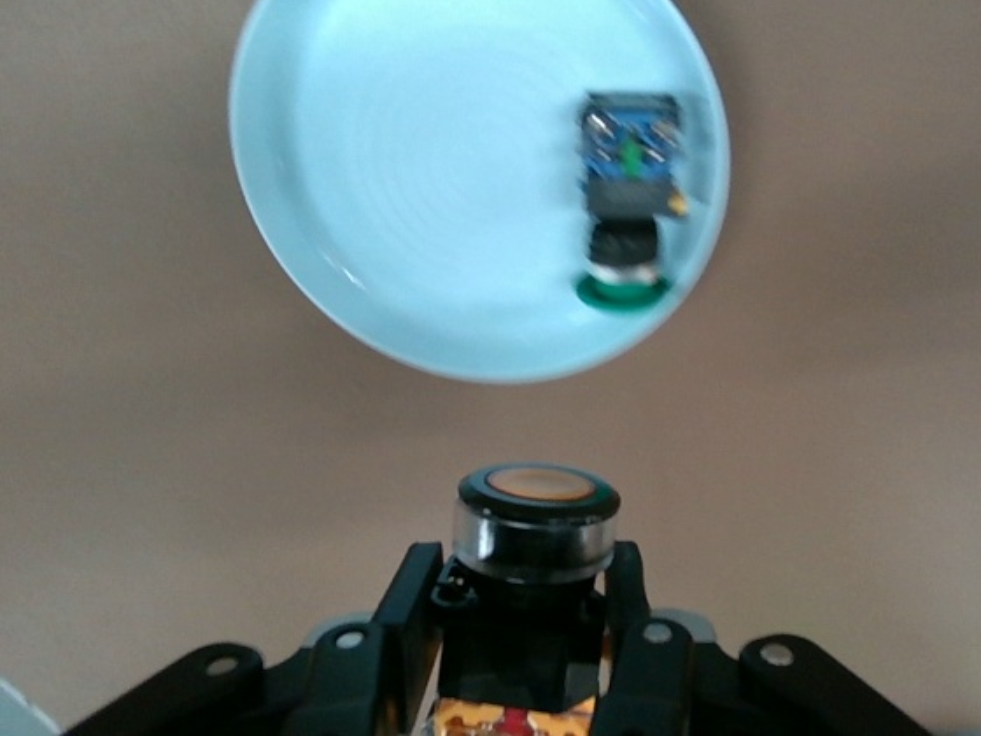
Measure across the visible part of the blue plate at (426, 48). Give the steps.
Actual size: about 18.3 cm
Edges: (232, 138), (727, 138)
Size in the image = 727 - 232 = 495 px
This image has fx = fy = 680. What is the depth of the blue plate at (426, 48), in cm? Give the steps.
Depth = focal length * actual size / size in the image = 680 * 18.3 / 495 = 25.1 cm
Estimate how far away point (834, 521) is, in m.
0.36
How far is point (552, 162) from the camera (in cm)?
26.7
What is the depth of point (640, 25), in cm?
23.5
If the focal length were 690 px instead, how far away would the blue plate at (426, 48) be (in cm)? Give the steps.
Depth = focal length * actual size / size in the image = 690 * 18.3 / 495 = 25.5 cm
